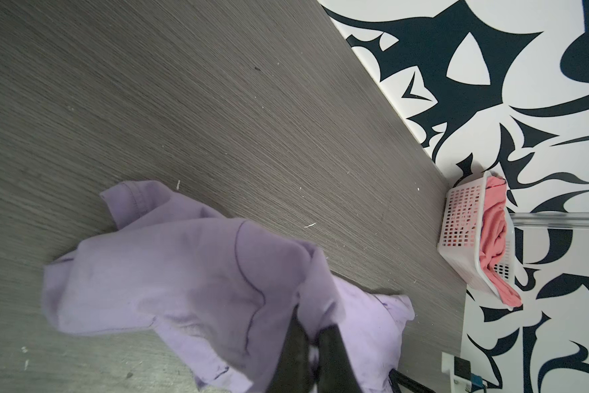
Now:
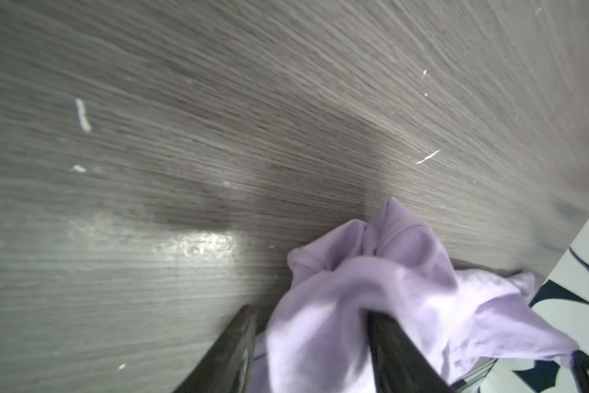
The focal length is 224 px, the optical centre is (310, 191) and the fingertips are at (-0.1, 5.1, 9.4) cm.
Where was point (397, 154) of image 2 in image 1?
[293, 220]
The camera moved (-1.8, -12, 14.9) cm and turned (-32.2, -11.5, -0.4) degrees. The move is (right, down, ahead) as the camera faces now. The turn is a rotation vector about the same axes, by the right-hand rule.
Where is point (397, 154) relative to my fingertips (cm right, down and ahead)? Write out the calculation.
In image 1: (293, 220)
Lens distortion: small, but non-square pixels can throw off triangulation
Estimated depth ≈ 15.1 cm
Right of the camera ≈ 5.9 cm
Down from the camera ≈ -2.3 cm
From the fingertips = (right, down, depth) − fingertips = (5.9, -2.3, 15.1) − (-0.1, 5.1, 9.4) = (6.0, -7.4, 5.7) cm
Between the fingers? no
